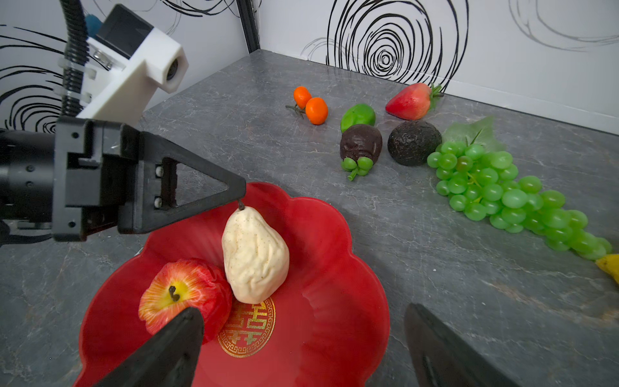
The vertical direction in the picture that takes the red apple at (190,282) to the red scalloped fruit bowl at (325,347) is down.
Left/right direction to push the red apple to the red scalloped fruit bowl at (325,347): right.
For the cream lumpy pear-shaped fruit at (256,254) to line up with the gripper, a person would need to move it in this view to the right.
